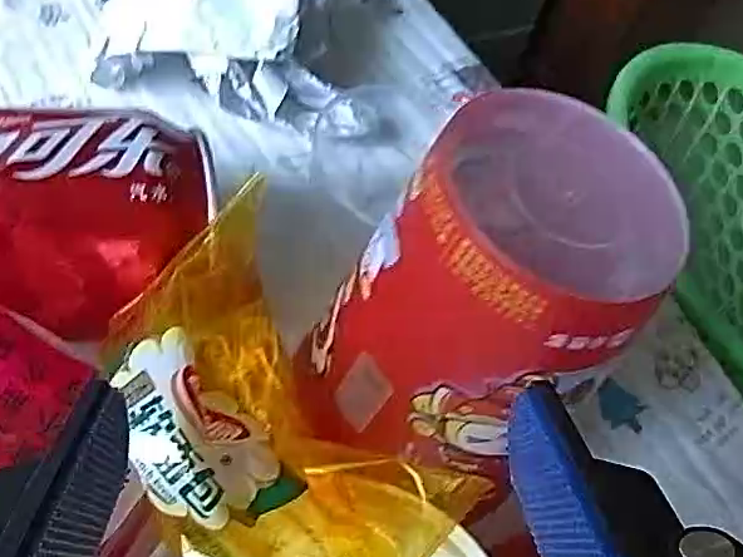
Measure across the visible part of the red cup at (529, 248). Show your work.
True size ≈ 8.8 cm
Opposite edges: (396, 452), (611, 125)
Apparent size = √((611 − 396)² + (452 − 125)²) = 391 px
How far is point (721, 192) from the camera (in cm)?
52.2
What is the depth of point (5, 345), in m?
0.15
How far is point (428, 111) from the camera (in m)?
0.33
